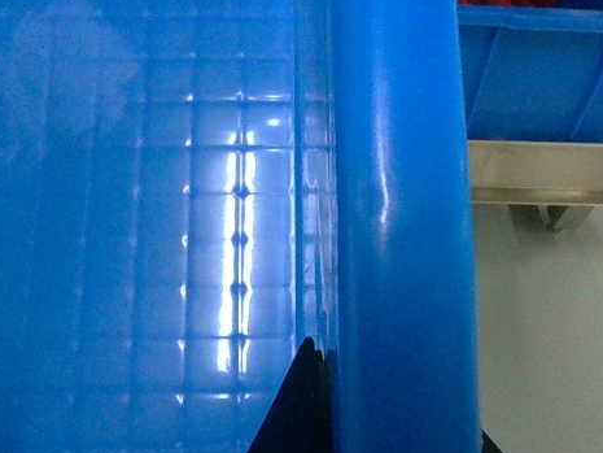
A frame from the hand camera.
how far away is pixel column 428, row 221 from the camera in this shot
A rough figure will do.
6 centimetres
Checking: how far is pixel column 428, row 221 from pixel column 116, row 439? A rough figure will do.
18 centimetres
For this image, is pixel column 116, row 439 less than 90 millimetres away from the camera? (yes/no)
No
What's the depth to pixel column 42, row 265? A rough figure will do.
22 centimetres
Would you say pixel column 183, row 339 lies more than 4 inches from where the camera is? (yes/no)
Yes
